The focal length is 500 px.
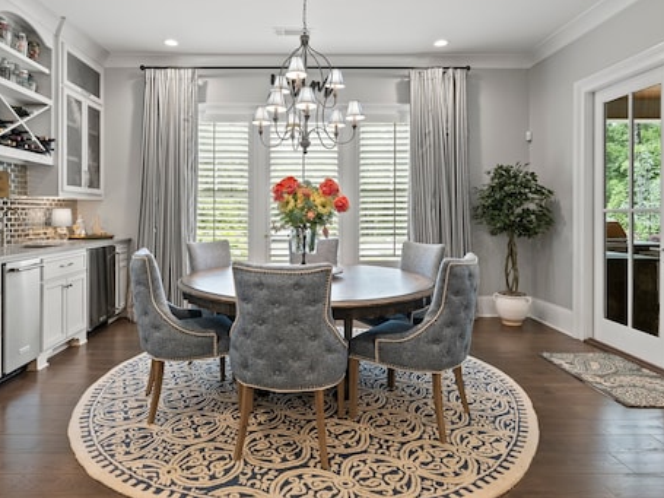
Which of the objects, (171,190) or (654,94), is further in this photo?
(171,190)

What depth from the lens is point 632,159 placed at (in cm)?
416

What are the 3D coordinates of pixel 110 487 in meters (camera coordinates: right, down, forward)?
(-0.96, 1.02, 2.16)

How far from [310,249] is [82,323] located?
2.40m

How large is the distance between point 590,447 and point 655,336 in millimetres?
1760

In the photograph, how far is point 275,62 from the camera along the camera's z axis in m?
5.28

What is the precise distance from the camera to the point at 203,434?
105 inches

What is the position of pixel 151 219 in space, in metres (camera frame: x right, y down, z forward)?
(-1.91, -0.31, 5.16)

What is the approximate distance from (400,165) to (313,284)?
3.58m

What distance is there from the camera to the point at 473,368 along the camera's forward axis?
3.86m

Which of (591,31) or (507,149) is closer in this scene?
(591,31)

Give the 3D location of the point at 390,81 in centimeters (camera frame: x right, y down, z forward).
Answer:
(63, -185, 548)

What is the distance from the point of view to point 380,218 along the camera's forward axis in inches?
219

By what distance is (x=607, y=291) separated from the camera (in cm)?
457

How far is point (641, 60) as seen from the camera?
12.6ft

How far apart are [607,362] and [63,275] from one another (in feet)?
14.3

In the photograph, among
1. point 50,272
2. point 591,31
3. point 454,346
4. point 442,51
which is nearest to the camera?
point 454,346

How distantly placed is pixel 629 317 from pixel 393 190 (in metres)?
2.46

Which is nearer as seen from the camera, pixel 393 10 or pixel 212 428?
pixel 212 428

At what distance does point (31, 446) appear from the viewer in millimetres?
2495

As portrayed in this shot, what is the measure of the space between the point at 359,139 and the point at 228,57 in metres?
1.68

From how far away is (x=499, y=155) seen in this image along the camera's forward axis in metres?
5.62

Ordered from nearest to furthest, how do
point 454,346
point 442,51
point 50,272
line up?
point 454,346
point 50,272
point 442,51
